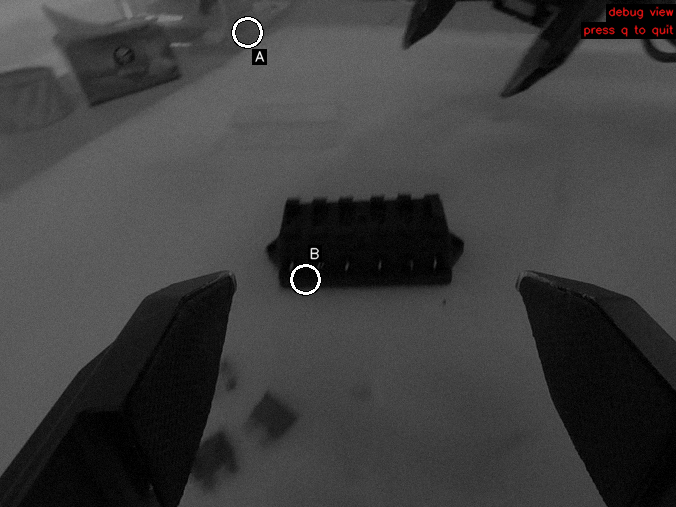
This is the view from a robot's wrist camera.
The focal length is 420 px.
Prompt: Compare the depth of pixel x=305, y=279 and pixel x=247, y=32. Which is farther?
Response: pixel x=247, y=32

